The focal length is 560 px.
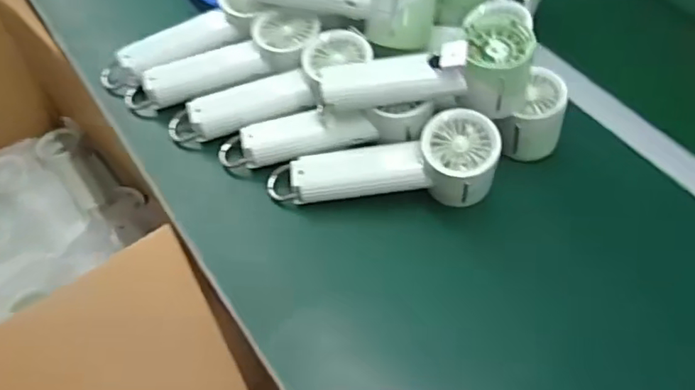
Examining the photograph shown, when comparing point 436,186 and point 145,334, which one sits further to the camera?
point 145,334

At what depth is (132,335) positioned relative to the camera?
513mm

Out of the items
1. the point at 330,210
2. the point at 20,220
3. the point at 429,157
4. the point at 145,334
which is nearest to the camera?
the point at 429,157

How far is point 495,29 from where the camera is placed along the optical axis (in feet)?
1.51

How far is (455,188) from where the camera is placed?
45.6 centimetres

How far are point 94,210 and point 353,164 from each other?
465mm

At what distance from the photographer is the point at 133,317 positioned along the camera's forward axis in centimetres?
51.0

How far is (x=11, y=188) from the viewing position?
2.619 feet

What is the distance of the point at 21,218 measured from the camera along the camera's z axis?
0.79 meters

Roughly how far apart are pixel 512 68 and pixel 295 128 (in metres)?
0.19

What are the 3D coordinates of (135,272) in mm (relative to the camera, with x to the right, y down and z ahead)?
(-181, 67, 496)

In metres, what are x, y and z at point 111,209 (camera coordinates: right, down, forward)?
(-0.317, 0.020, 0.778)

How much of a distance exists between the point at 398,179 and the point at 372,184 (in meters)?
0.02

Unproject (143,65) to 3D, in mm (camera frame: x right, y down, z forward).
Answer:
(-196, -125, 557)

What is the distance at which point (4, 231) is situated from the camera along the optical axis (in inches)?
30.68

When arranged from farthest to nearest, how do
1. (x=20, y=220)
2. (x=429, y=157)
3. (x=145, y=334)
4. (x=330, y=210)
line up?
1. (x=20, y=220)
2. (x=330, y=210)
3. (x=145, y=334)
4. (x=429, y=157)

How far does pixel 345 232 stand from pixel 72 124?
50.6 cm

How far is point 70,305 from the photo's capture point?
0.48 meters

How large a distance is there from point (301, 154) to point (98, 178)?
46.6 centimetres

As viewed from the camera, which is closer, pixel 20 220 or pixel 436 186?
pixel 436 186

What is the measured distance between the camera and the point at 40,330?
475mm

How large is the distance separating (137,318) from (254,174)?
164 mm

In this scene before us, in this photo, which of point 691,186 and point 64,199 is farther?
point 64,199
